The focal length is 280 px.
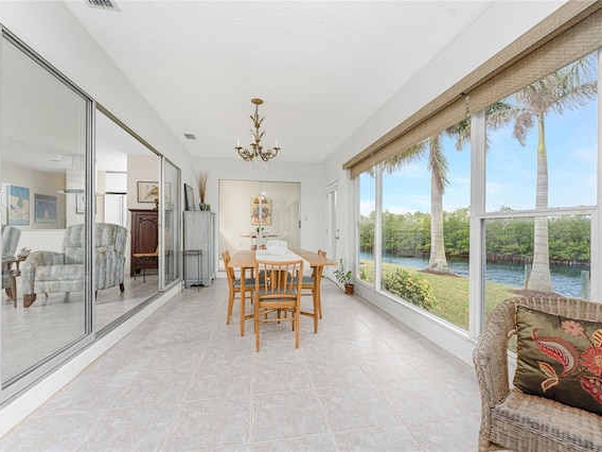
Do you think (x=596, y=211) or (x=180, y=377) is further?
(x=180, y=377)

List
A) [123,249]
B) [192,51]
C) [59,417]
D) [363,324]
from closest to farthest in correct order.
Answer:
1. [59,417]
2. [192,51]
3. [363,324]
4. [123,249]

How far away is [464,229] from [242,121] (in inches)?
128

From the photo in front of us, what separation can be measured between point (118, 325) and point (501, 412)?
3.10 m

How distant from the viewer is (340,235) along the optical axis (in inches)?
210

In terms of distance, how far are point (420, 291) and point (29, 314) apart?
3.38 meters

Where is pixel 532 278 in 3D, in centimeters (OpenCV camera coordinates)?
(154, 35, 178)

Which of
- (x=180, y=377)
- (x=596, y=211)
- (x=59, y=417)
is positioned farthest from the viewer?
(x=180, y=377)

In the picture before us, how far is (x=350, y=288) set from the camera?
15.4 ft

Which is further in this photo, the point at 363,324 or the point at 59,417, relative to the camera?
the point at 363,324

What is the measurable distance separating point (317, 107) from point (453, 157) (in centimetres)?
183

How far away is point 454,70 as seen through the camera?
223cm

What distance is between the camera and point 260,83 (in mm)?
2992

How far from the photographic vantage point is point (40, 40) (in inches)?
71.4

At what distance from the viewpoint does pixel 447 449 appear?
53.3 inches

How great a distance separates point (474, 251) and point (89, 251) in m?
3.20

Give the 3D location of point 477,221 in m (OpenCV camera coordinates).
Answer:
(1.43, -0.04, 2.18)

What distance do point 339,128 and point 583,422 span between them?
4141 millimetres

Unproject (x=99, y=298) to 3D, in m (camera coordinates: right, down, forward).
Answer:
(-2.06, 0.74, 2.89)

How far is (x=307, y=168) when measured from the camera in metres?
6.66

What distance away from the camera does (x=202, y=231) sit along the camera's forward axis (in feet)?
17.6

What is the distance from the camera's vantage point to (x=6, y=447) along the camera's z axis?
1.42 meters

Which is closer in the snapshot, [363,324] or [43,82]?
[43,82]
